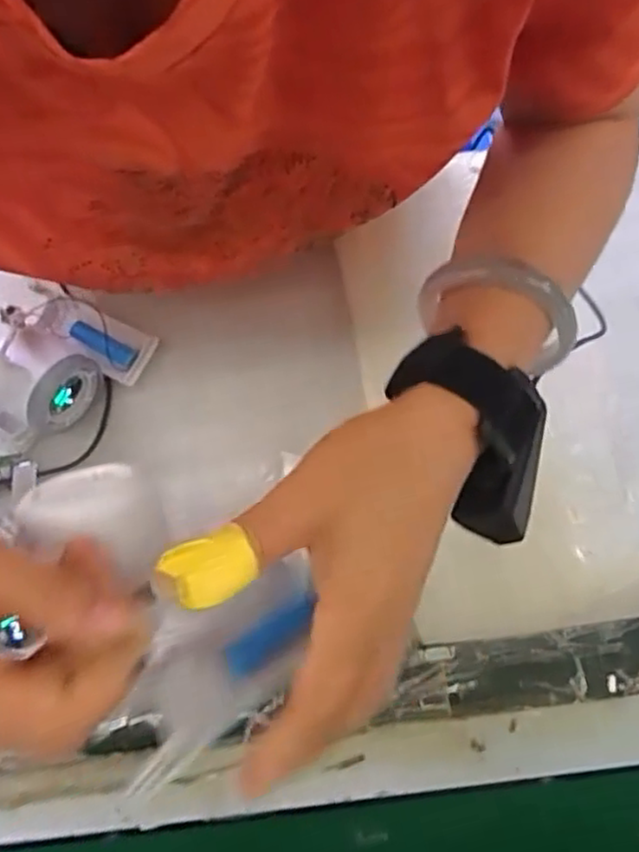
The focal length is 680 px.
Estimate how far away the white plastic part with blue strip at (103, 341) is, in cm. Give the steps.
Opposite edges: (40, 309), (148, 364)
True size ≈ 8.7 cm
Size in the image = √((148 − 40)² + (364 − 309)²) = 121 px
Depth = focal length × true size ÷ size in the image = 680 × 8.7 ÷ 121 = 48.9 cm
